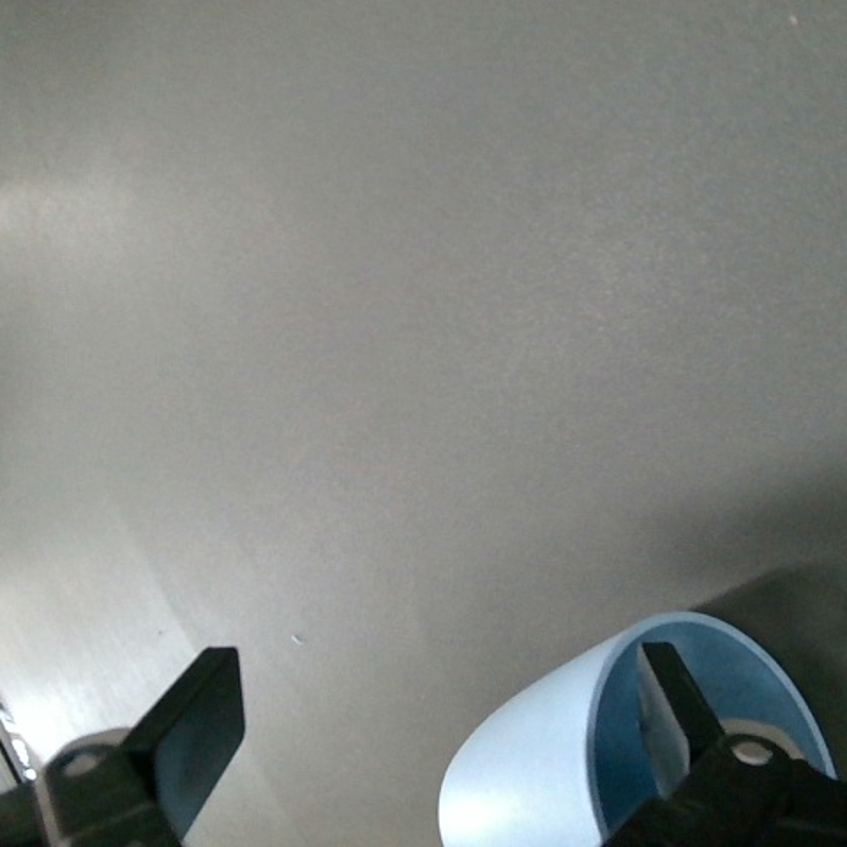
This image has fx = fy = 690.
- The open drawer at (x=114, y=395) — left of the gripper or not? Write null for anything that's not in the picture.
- null
